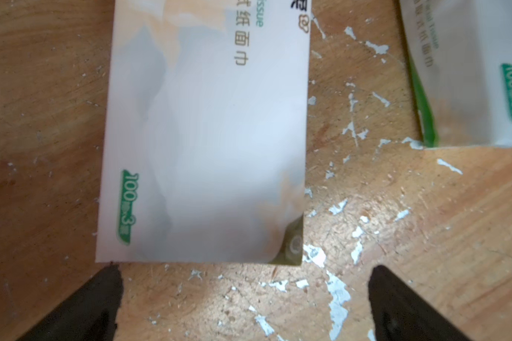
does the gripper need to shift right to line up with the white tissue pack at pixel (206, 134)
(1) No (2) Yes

1

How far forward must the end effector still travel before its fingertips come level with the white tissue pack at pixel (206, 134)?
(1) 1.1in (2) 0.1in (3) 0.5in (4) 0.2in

1

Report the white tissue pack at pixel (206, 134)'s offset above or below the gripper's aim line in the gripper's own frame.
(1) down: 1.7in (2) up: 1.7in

2

